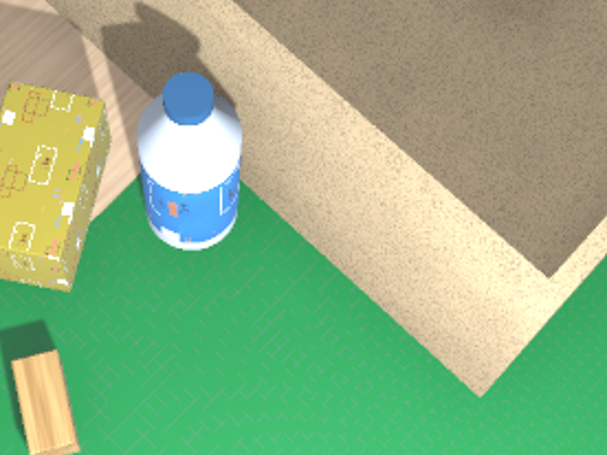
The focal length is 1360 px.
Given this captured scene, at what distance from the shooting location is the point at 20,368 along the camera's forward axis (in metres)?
0.907

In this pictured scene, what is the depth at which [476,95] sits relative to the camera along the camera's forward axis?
1026 millimetres

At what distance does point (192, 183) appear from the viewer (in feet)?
2.791

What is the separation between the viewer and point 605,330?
38.38 inches

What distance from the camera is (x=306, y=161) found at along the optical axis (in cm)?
86.1

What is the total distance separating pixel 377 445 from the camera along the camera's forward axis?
938mm

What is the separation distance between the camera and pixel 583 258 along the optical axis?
2.485 ft

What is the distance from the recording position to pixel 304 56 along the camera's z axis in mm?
1028

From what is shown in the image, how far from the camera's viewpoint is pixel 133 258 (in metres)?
0.971
